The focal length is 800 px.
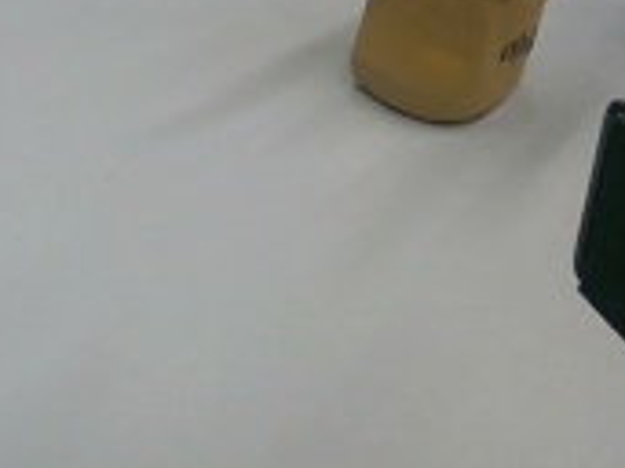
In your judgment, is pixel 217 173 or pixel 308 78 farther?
pixel 308 78

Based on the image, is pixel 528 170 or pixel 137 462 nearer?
pixel 137 462

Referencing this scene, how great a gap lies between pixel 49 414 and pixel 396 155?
0.583 ft

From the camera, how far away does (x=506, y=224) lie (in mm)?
303

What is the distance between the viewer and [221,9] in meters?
0.416

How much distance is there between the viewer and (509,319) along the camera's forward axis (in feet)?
0.870

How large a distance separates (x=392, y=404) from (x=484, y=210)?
0.104m

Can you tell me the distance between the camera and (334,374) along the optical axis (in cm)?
23.7

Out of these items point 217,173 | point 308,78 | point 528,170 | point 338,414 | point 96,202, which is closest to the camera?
point 338,414

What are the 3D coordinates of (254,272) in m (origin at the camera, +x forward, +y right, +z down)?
(0.266, -0.020, 0.013)

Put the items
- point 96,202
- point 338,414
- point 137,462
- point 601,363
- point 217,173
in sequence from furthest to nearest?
point 217,173 → point 96,202 → point 601,363 → point 338,414 → point 137,462

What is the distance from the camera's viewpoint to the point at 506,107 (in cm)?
37.0

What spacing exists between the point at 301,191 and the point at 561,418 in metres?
0.120

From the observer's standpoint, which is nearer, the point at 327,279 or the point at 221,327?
the point at 221,327

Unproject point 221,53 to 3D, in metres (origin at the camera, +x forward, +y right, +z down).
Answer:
(0.381, -0.045, -0.088)

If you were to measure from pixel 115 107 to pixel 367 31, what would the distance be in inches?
4.51

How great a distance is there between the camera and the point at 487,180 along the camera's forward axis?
0.324m

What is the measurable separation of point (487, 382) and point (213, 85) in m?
0.184

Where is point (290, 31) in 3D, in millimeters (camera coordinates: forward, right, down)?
(404, -12, -104)

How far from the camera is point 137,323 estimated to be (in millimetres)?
241

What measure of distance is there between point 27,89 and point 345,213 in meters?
0.152

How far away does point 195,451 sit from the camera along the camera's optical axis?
0.210m

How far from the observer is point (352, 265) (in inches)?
10.85
